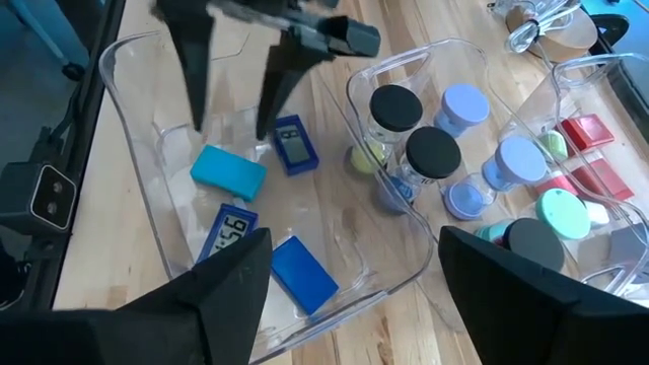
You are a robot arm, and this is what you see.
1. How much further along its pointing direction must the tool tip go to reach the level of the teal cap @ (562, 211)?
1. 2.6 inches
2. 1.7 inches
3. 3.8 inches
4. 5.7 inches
4.
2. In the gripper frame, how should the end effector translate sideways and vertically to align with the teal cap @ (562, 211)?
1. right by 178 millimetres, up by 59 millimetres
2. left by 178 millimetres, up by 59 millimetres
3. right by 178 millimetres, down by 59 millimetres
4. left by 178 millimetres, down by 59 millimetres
3.
